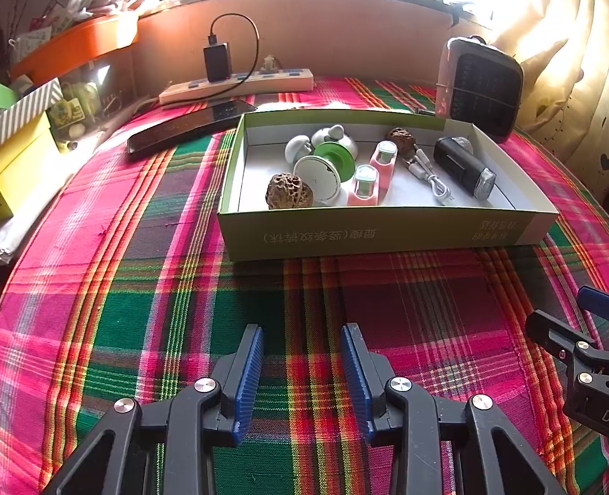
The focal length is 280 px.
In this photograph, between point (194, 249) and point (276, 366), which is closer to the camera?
point (276, 366)

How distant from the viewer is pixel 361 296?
140 millimetres

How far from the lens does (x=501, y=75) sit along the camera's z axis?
0.221 metres

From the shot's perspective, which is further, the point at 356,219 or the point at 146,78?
the point at 146,78

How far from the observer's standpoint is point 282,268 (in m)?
0.152

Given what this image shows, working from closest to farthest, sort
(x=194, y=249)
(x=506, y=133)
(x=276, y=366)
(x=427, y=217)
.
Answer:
(x=276, y=366) → (x=427, y=217) → (x=194, y=249) → (x=506, y=133)

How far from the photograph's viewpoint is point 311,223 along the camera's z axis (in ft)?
0.438

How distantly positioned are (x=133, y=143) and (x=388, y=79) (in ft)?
1.650

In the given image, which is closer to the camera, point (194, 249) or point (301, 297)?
point (301, 297)

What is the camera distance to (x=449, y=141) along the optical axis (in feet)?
0.709

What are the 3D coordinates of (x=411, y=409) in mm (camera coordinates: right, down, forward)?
(30, 45, 63)

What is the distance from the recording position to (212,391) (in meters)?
0.071

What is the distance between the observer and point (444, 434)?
0.195 ft

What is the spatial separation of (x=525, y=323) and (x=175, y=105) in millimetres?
507

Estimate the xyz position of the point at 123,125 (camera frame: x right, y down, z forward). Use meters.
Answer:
(-0.296, -0.206, 0.351)

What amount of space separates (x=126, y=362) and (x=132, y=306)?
3.4 cm

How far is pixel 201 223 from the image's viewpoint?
178 mm

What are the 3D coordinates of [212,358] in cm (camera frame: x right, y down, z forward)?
(-4.3, 5.2, 11.7)

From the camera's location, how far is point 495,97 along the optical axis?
0.242 m

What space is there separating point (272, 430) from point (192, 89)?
0.455m

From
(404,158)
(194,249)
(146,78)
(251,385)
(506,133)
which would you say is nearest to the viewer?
(251,385)

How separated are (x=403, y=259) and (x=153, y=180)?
217mm

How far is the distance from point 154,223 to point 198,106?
27.9 centimetres
